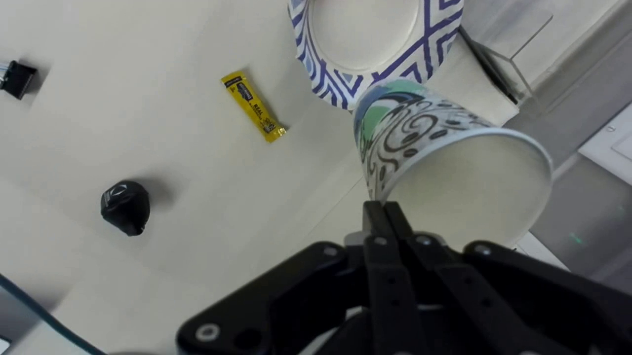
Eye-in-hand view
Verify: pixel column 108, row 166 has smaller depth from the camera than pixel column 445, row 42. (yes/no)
no
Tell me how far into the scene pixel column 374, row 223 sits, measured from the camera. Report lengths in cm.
14.6 centimeters
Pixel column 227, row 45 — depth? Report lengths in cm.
40.5 centimeters
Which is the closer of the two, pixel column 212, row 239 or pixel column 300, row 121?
pixel column 300, row 121
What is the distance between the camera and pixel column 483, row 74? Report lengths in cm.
43.0 centimeters
